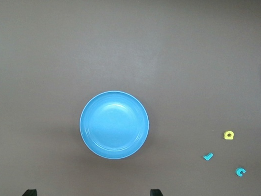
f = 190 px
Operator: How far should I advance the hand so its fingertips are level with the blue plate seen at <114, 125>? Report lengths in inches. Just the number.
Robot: 15.9
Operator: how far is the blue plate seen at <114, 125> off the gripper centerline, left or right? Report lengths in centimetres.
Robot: right: 3.3
